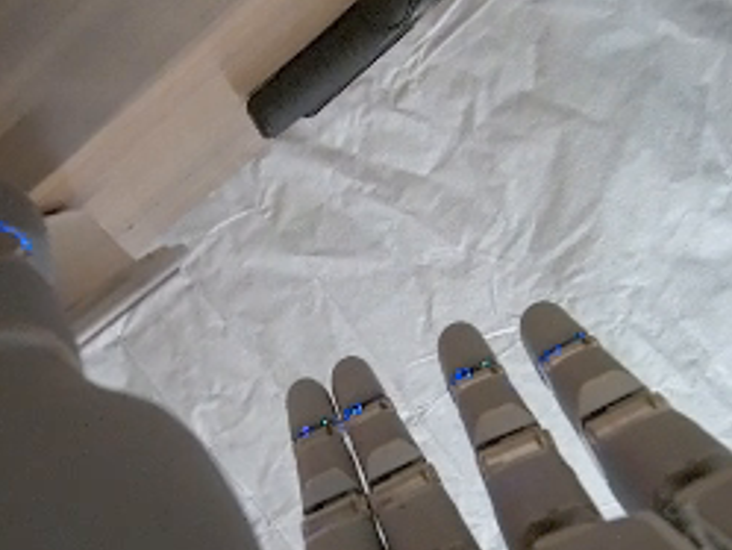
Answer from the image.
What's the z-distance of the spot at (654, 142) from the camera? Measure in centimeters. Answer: 74.6 cm.
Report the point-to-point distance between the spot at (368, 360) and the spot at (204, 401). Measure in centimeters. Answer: 21.0 cm.
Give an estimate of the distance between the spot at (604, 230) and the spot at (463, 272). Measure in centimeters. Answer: 15.5 cm.
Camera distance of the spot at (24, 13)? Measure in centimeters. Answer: 11.4 cm.
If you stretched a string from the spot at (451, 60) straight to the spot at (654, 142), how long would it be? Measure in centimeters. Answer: 22.8 cm.
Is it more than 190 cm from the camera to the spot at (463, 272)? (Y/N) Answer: N.
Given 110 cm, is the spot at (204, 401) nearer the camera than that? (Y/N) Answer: Y.
